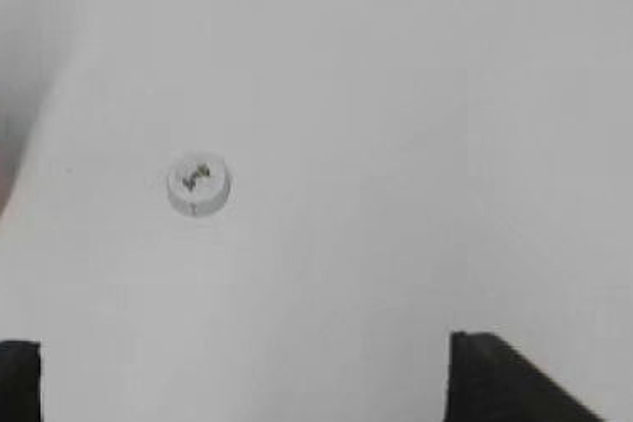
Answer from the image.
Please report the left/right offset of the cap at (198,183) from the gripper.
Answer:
2 centimeters left
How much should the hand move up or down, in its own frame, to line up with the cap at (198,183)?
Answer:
7 centimeters down
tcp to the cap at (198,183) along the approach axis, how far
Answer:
27 centimeters
